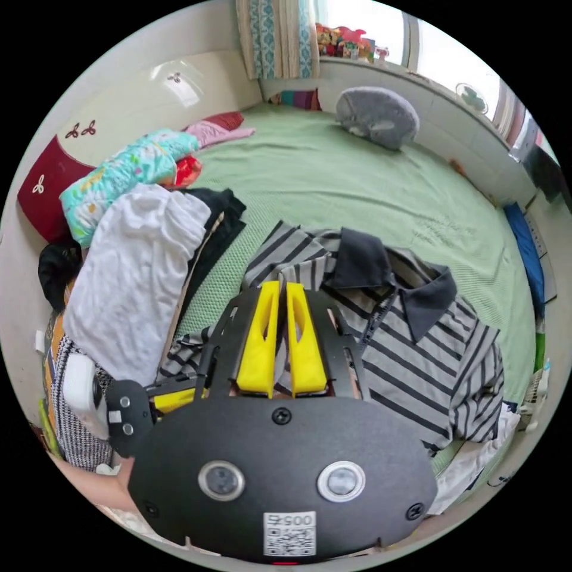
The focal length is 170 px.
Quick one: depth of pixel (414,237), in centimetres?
30 cm
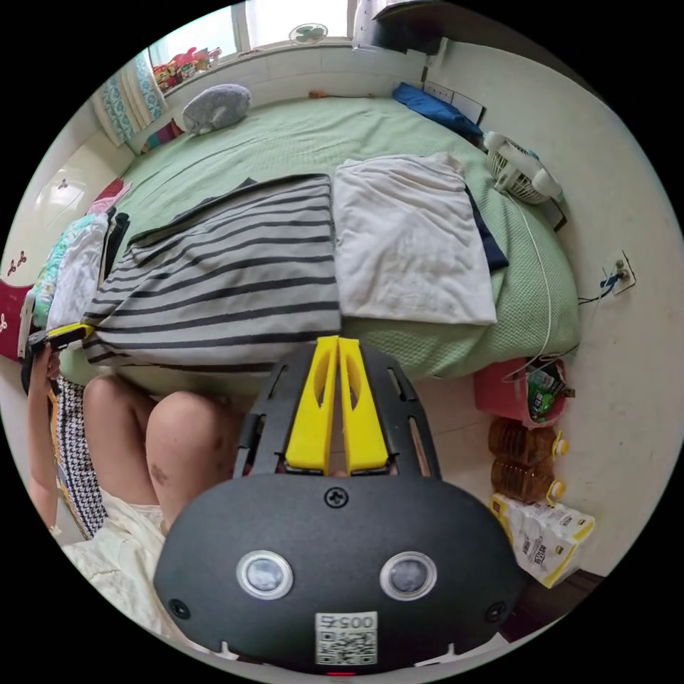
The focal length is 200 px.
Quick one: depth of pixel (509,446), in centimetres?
54 cm
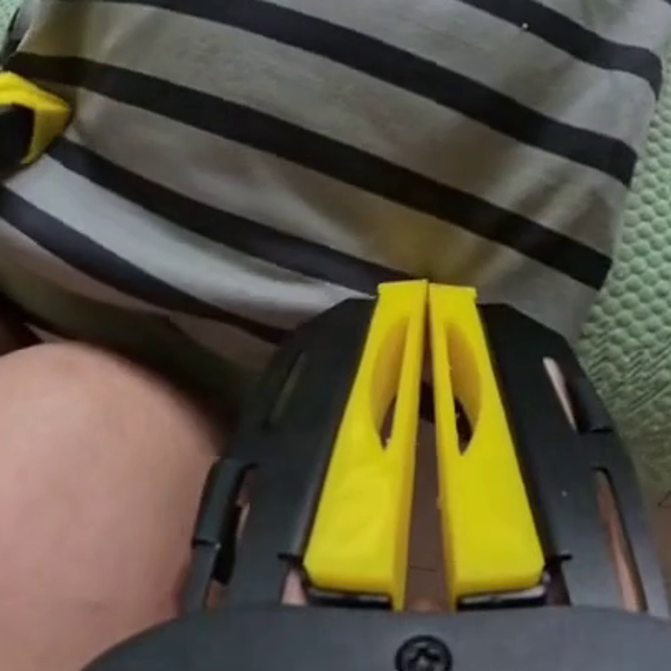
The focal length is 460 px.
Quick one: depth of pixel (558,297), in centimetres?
14 cm
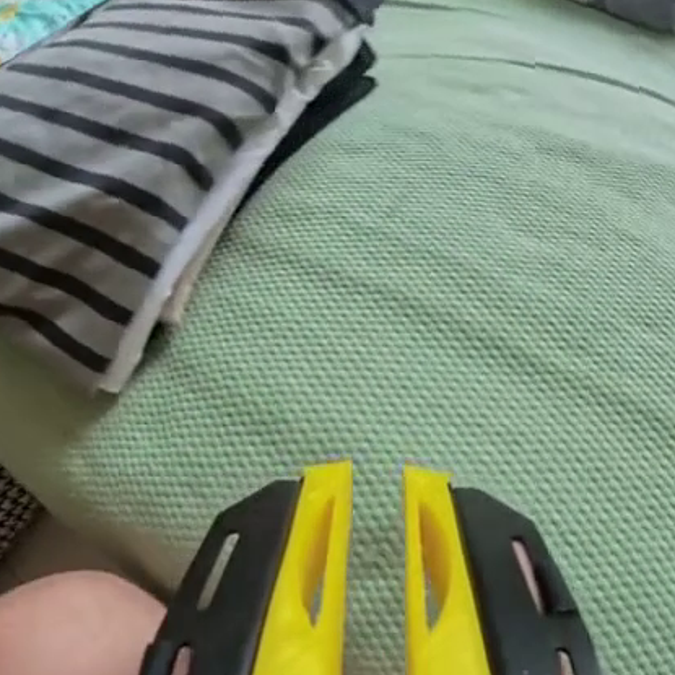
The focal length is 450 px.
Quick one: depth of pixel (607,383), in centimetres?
24 cm
